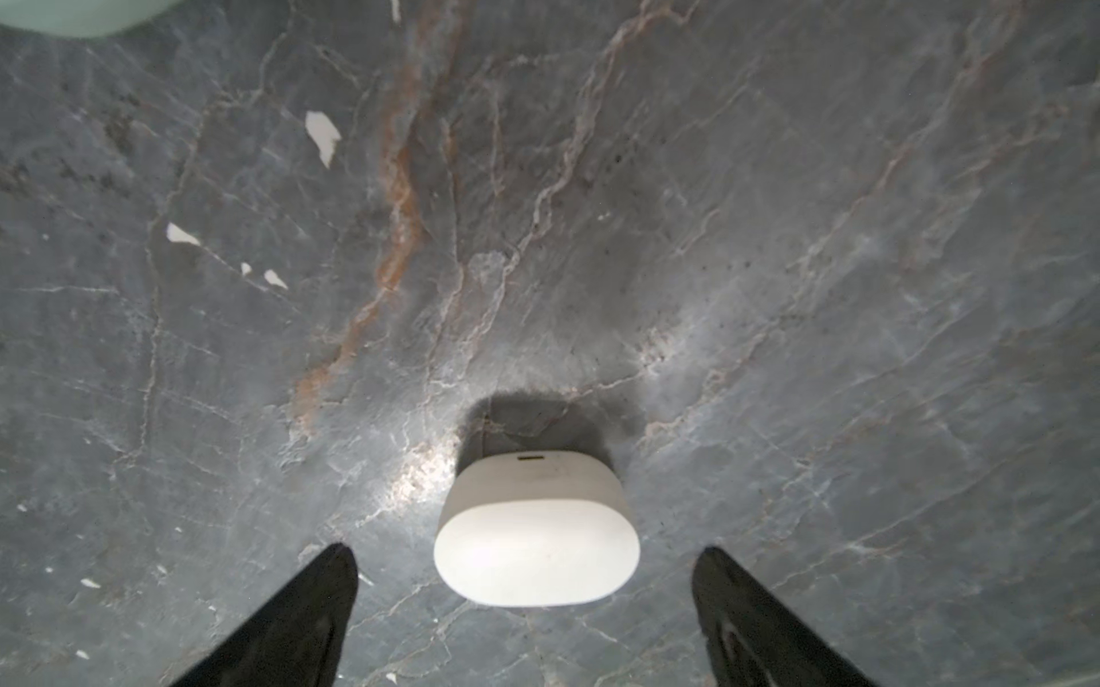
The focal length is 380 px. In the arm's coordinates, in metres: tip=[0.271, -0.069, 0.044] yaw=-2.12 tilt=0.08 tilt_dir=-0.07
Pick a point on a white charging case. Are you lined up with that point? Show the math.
White charging case: at (536, 537)
Spot straight below the gripper: (524, 526)
Offset right in the picture ≈ 0.003 m
Offset up in the picture ≈ -0.004 m
Picture right, in the arm's axes = (cos(yaw), sin(yaw)) = (cos(-2.12), sin(-2.12)) = (-0.522, -0.853)
Picture up, in the arm's axes = (-sin(yaw), cos(yaw)) = (0.853, -0.522)
Move = offset right * picture right + offset up * picture up = 0.003 * (-0.522, -0.853) + (-0.004) * (0.853, -0.522) = (-0.005, 0.000) m
New position = tip + move = (0.271, -0.069) + (-0.005, 0.000) = (0.266, -0.069) m
Distance to move = sqrt((-0.005)^2 + 0.000^2) = 0.005 m
Lined up (within 0.02 m)? 0.005 < 0.02, so yes
